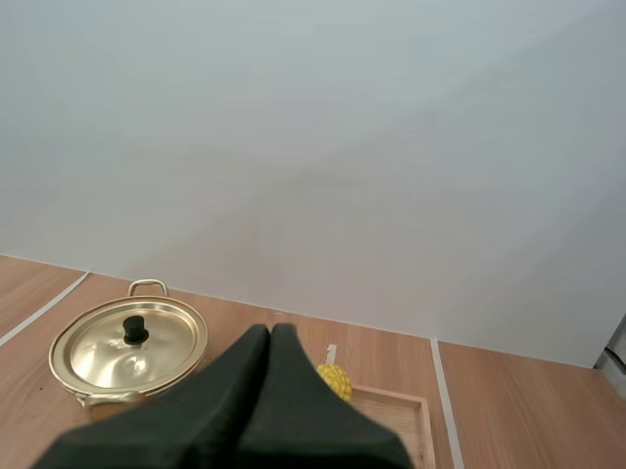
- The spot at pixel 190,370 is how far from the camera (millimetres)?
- 424 millimeters
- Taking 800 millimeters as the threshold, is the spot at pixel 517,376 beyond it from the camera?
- no
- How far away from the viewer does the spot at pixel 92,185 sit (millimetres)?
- 598 millimeters
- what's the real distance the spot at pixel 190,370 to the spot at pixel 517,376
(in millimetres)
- 477 millimeters
